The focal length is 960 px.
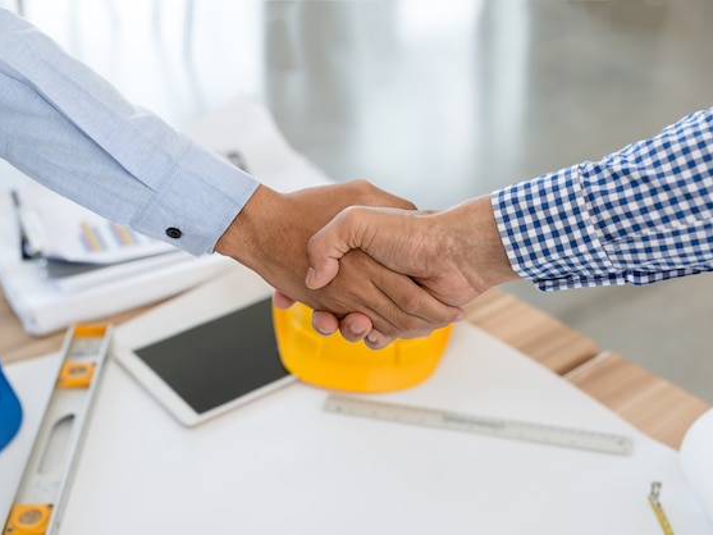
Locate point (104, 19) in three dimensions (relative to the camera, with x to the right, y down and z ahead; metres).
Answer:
(-1.04, -1.03, 3.98)

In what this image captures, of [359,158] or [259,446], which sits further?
[359,158]

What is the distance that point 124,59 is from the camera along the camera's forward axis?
3672 mm

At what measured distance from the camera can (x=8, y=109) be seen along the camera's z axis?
3.79ft

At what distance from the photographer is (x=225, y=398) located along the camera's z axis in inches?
49.1

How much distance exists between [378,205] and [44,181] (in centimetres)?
44

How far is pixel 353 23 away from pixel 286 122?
1.00 metres

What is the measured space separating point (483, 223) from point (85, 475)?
0.56 meters

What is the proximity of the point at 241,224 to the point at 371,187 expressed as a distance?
21 cm

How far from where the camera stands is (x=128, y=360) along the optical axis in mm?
1317

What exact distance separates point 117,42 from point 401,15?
1.21 m

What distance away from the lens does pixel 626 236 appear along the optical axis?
3.46 feet

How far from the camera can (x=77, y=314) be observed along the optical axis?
139 centimetres

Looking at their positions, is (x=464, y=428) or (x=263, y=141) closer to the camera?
(x=464, y=428)

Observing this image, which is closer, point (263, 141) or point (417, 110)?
point (263, 141)

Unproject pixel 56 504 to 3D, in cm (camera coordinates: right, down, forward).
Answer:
(-34, 27, 107)

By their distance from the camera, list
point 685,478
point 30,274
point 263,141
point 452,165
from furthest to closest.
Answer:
point 452,165
point 263,141
point 30,274
point 685,478

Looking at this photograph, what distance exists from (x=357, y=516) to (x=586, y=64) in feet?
9.67

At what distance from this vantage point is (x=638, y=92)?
11.2ft

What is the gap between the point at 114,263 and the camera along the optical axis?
1.46 meters

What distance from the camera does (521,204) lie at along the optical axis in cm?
111

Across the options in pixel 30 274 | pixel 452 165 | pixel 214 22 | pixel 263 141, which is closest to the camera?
pixel 30 274

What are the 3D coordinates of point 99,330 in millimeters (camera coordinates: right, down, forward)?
(-361, 89, 1349)
